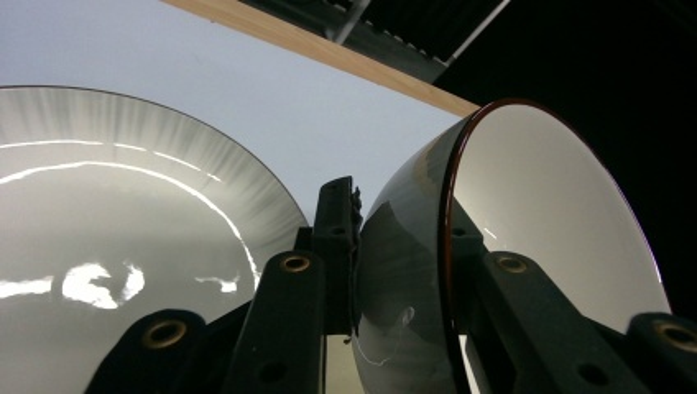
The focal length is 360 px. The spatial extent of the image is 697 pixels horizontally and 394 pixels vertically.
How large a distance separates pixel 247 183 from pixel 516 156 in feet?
0.466

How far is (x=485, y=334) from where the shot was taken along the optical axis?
2.74 inches

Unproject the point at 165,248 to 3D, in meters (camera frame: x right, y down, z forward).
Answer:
(-0.090, 0.025, 0.174)

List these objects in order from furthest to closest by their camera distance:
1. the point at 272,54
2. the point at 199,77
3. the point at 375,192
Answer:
the point at 272,54, the point at 375,192, the point at 199,77

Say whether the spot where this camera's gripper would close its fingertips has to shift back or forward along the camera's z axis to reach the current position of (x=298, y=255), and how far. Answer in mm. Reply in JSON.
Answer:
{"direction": "back", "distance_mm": 35}

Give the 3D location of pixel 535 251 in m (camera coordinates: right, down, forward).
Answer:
(0.092, 0.027, 0.175)

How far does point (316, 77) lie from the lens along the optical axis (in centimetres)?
36.2

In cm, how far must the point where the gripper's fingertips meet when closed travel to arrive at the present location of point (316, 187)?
16.2

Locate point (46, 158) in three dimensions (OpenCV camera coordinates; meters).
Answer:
(-0.138, -0.018, 0.162)

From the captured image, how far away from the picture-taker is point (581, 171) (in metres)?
0.163

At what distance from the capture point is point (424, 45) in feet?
8.088

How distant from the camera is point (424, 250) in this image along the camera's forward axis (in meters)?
0.076

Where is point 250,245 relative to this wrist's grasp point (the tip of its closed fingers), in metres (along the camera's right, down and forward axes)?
(-0.064, 0.025, 0.085)

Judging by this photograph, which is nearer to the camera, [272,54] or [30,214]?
[30,214]

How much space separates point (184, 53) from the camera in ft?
0.890

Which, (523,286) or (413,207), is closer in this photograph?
(523,286)

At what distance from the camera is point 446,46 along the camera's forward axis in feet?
8.184

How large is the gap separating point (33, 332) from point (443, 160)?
0.158m

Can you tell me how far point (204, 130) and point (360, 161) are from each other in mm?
153

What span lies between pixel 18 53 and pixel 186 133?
10.1 centimetres

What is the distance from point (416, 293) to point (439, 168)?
3.0cm

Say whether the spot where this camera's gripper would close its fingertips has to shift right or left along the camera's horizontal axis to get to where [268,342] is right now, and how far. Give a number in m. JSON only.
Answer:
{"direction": "left", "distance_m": 0.022}

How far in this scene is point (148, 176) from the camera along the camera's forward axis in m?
0.187

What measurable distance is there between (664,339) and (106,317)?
0.583 ft

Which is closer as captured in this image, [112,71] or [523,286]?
[523,286]

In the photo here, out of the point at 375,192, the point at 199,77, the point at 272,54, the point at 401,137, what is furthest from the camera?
the point at 401,137

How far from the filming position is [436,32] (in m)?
2.388
